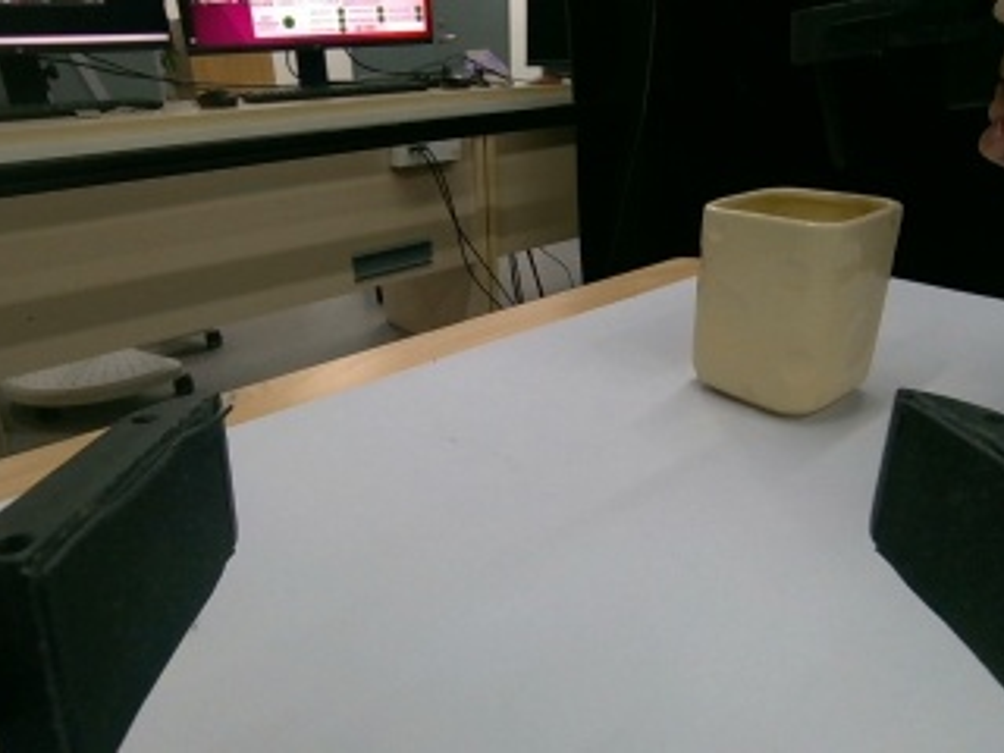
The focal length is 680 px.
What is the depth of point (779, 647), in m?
0.234
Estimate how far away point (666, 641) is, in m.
0.240
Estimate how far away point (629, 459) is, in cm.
34.9
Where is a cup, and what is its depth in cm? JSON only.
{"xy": [798, 243], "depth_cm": 33.3}
